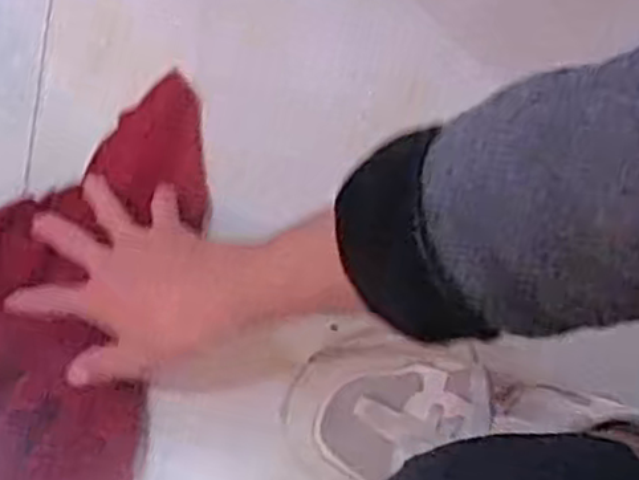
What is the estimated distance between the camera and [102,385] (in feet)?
1.933

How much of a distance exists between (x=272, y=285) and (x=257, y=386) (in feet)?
0.214

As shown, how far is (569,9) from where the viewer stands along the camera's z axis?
678 millimetres

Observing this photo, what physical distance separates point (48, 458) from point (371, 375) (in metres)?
0.204

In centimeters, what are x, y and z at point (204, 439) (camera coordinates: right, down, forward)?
(-7.2, 12.5, 59.6)

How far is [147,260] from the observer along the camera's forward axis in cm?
59.2

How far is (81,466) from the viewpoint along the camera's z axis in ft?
1.905

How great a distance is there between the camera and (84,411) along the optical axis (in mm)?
585

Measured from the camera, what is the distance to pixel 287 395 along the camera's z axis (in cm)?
58.9

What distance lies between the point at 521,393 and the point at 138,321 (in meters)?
0.237

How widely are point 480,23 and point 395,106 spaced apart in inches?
3.41

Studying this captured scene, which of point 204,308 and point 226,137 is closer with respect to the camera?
point 204,308

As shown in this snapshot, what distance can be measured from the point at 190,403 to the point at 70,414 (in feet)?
0.242

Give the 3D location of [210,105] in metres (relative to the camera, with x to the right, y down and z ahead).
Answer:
(-0.079, -0.097, 0.672)

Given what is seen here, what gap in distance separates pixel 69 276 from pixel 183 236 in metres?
0.076

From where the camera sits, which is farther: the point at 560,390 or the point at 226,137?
the point at 226,137

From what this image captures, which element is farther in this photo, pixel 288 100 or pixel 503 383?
pixel 288 100

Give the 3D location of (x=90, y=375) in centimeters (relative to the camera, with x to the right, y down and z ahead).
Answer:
(-14.3, 8.5, 58.8)

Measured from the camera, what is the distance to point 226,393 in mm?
599

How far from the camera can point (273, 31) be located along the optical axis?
68.6 centimetres

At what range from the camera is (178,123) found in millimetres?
667
